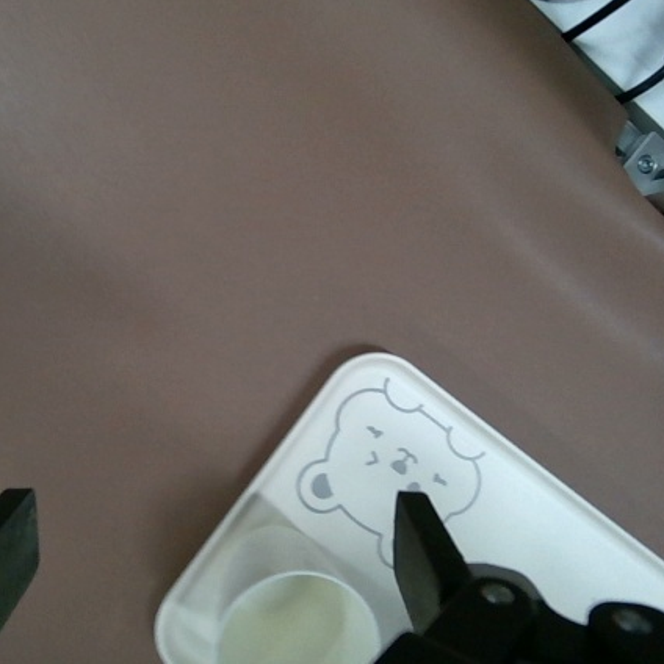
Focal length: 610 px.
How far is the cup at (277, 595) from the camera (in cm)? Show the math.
Actual size ≈ 7.6 cm
Opposite edges: (221, 595), (359, 595)
Size in pixels = 359 - 221 = 138 px
Depth = focal length * actual size / size in pixels = 610 * 7.6 / 138 = 33.6 cm
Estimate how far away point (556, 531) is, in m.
0.37
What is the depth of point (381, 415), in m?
0.36
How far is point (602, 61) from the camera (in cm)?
38.7
